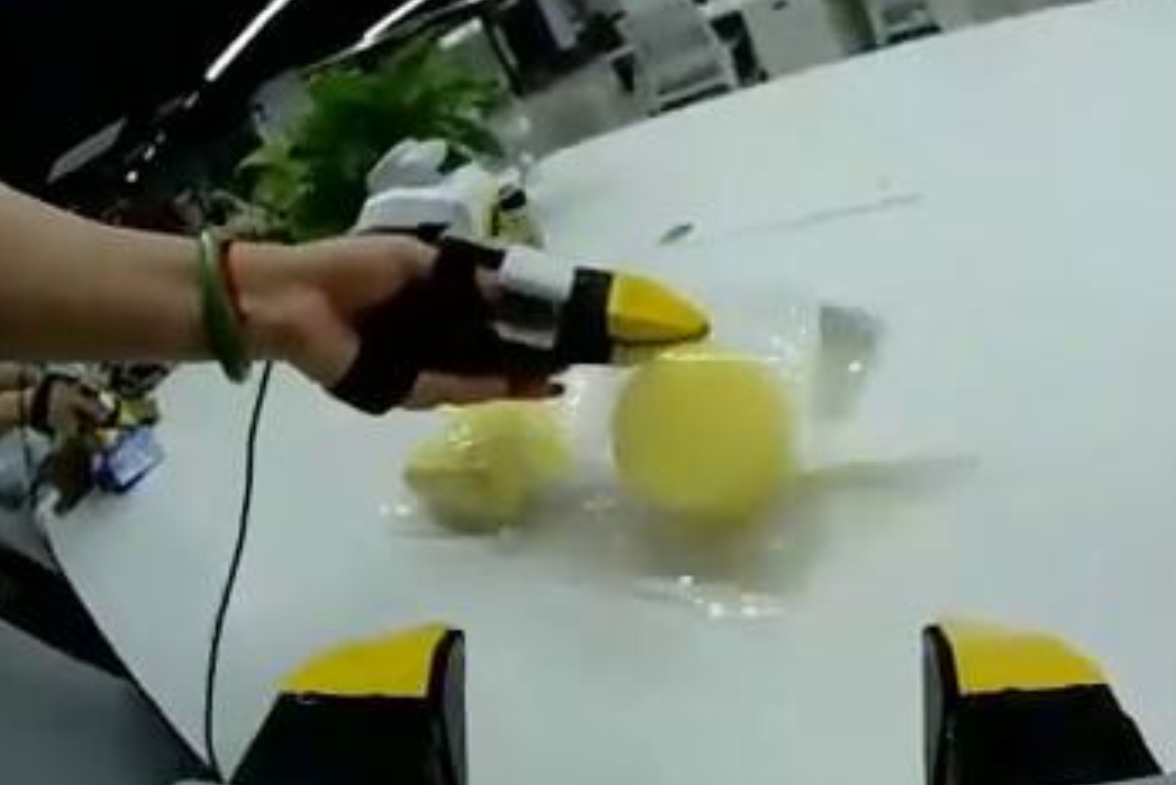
From the camera's view, relative to the potted green plant, the yellow silicone block at <705, 416> is on the right.
Camera depth of the yellow silicone block at <705, 416> relative to the potted green plant: closer.
Considering only the image's vertical axis, the way the potted green plant lies from the yellow silicone block at <705, 416> is up.
